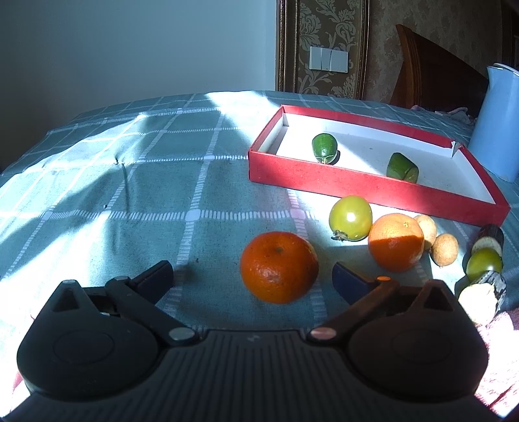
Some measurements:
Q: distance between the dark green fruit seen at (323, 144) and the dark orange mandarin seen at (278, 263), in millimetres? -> 179 mm
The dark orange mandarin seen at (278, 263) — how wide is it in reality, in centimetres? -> 4.5 cm
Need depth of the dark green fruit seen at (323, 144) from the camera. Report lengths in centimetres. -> 25.9 cm
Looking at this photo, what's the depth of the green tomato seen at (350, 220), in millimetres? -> 164 mm
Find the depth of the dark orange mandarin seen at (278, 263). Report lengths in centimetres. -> 12.6 cm
